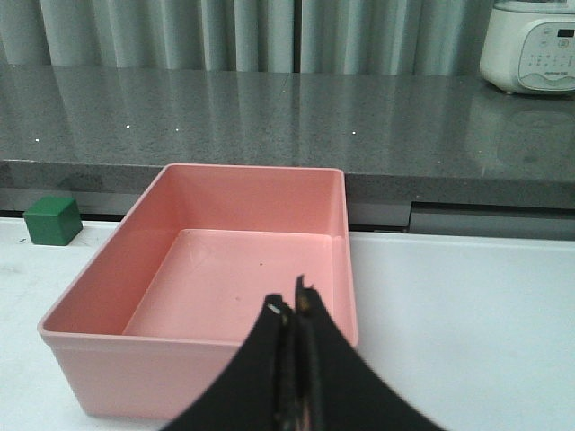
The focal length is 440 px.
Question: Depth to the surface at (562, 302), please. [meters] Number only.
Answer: 0.511

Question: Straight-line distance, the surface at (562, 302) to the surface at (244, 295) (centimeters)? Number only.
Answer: 36.5

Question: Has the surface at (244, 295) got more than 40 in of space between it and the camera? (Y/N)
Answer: N

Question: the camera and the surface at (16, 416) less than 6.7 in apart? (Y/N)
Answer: N

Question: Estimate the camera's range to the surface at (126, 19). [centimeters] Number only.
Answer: 114.3

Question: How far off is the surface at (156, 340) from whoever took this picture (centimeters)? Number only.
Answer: 32.2

